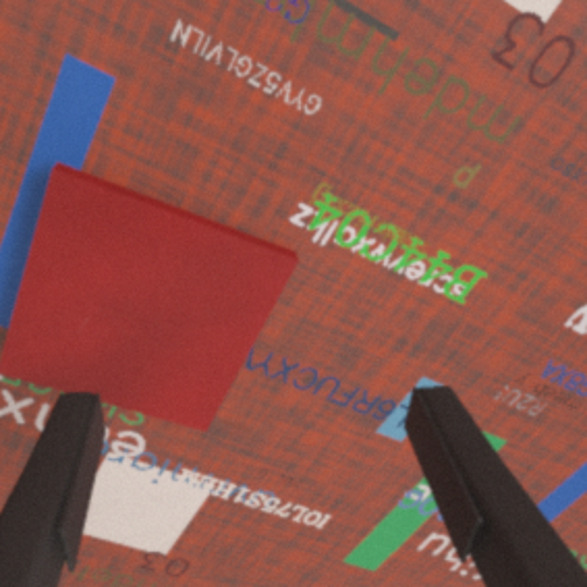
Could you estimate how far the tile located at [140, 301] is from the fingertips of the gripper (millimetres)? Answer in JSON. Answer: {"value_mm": 75}
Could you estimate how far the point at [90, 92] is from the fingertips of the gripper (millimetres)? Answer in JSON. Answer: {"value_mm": 109}
